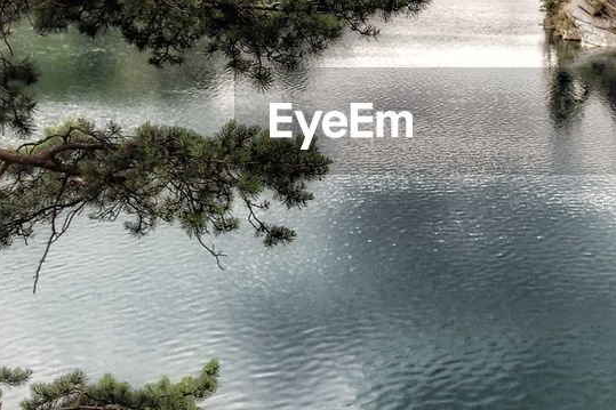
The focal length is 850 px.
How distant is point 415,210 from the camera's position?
34.4 meters

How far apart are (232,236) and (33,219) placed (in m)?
19.2

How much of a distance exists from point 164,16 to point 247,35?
1225 mm

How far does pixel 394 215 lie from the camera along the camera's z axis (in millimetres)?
34013

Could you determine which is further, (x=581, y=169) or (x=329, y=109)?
(x=329, y=109)

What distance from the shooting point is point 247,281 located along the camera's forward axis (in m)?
29.4

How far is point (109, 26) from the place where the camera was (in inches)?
534

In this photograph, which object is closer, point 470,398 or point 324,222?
point 470,398

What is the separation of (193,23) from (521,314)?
1701 centimetres

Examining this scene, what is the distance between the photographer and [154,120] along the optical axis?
149 ft

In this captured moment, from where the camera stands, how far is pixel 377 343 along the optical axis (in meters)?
25.1

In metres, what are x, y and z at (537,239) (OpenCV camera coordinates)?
(8.59, 1.31, 31.31)

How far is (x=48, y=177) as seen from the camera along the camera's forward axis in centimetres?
1477

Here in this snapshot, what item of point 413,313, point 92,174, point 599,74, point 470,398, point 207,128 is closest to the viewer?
point 92,174

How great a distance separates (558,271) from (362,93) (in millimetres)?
26109

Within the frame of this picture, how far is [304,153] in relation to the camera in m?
13.3

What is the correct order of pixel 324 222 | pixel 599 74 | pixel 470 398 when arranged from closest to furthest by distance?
pixel 470 398 < pixel 324 222 < pixel 599 74

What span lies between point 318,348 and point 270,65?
12.4 meters

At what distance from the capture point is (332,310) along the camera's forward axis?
27059mm

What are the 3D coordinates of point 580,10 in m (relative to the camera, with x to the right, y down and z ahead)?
(23.62, -16.87, 70.77)

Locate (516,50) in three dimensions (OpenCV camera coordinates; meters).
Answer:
(16.39, -12.15, 65.23)

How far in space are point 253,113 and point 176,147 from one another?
3507 centimetres

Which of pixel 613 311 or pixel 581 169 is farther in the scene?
pixel 581 169
